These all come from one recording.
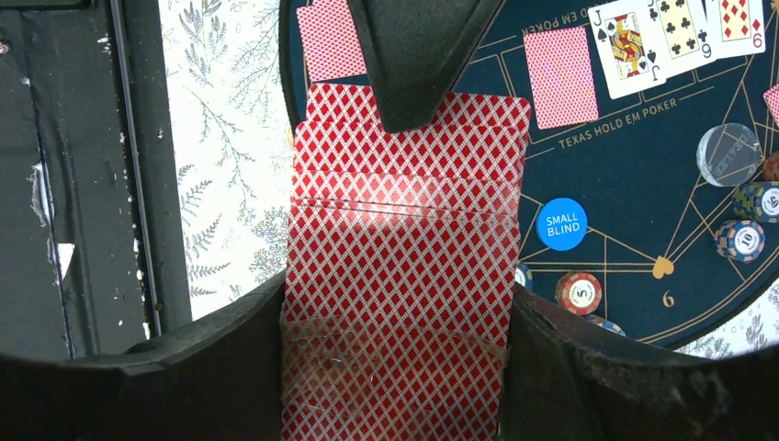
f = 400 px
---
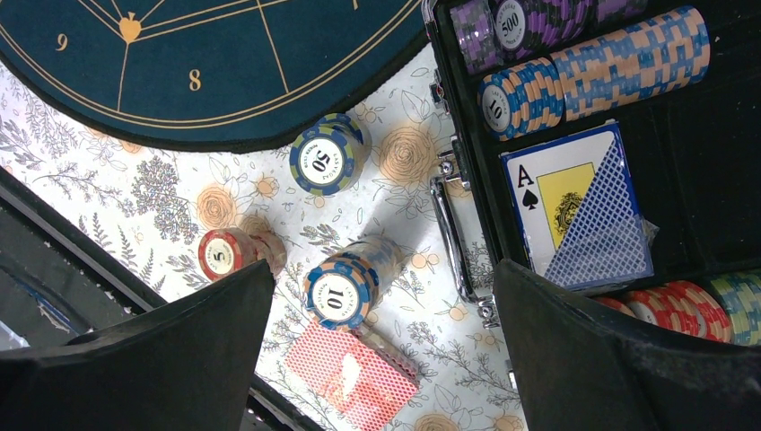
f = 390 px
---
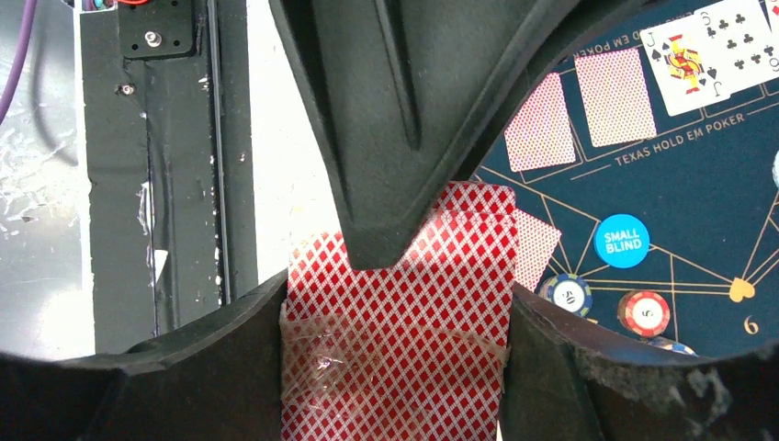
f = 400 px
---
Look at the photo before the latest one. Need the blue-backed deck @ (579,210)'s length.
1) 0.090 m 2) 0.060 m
1)
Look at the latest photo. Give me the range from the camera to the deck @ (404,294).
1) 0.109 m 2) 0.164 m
1)
